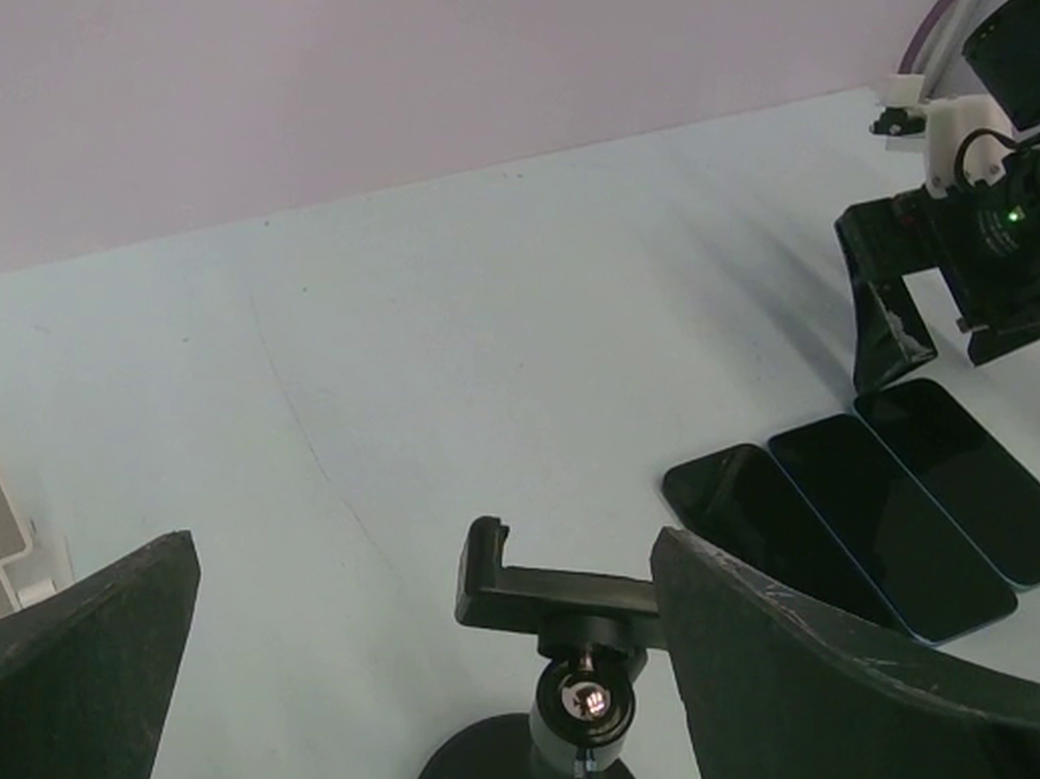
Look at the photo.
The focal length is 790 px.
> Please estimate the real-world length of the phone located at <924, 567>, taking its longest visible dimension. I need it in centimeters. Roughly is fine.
14 cm.
